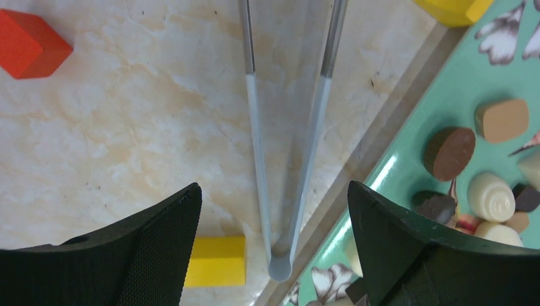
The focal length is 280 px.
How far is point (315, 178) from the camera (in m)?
0.197
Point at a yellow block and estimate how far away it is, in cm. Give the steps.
Location: (217, 261)
Endpoints: (214, 237), (215, 286)
Apparent size = sqrt((215 - 214)^2 + (286 - 237)^2) = 49 px
Physical size: about 3.4 cm
Depth = focal length * physical size / apparent size = 280 * 3.4 / 49 = 19.4 cm
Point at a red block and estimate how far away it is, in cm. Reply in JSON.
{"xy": [32, 41], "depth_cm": 14.0}
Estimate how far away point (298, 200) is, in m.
0.202
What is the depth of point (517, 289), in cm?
5.0
